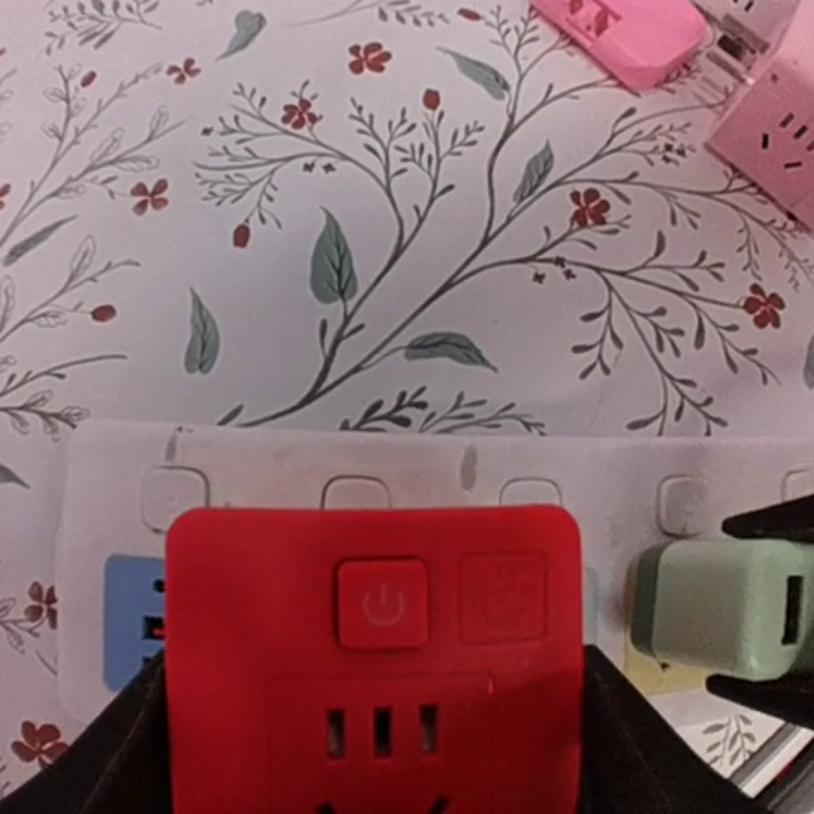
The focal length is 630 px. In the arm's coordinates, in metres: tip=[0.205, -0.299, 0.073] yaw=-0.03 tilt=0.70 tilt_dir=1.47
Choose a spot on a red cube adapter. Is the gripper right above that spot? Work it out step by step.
Red cube adapter: at (371, 662)
Going straight down, the gripper lands at: (377, 688)
Gap right in the picture: about -0.002 m
Gap up in the picture: about 0.008 m
Picture right, in the arm's axes = (cos(yaw), sin(yaw)) = (cos(-0.03), sin(-0.03)) = (1.000, -0.030)
Picture up, in the arm's axes = (-sin(yaw), cos(yaw)) = (0.030, 1.000)
Move = gap right * picture right + gap up * picture up = -0.002 * (1.000, -0.030) + 0.008 * (0.030, 1.000) = (-0.002, 0.008) m
New position = tip + move = (0.205, -0.299) + (-0.002, 0.008) = (0.203, -0.291) m
Length of the move = sqrt((-0.002)^2 + 0.008^2) = 0.008 m
Lined up (within 0.02 m)? 0.008 < 0.02, so yes
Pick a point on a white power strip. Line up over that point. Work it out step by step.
White power strip: at (641, 492)
Going straight down, the gripper lands at: (377, 688)
Gap right in the picture: about 0.069 m
Gap up in the picture: about 0.033 m
Picture right, in the arm's axes = (cos(yaw), sin(yaw)) = (cos(-0.03), sin(-0.03)) = (1.000, -0.030)
Picture up, in the arm's axes = (-sin(yaw), cos(yaw)) = (0.030, 1.000)
Move = gap right * picture right + gap up * picture up = 0.069 * (1.000, -0.030) + 0.033 * (0.030, 1.000) = (0.070, 0.031) m
New position = tip + move = (0.205, -0.299) + (0.070, 0.031) = (0.275, -0.268) m
Length of the move = sqrt(0.070^2 + 0.031^2) = 0.077 m
Lined up before moving (within 0.02 m)? 0.077 >= 0.02, so no
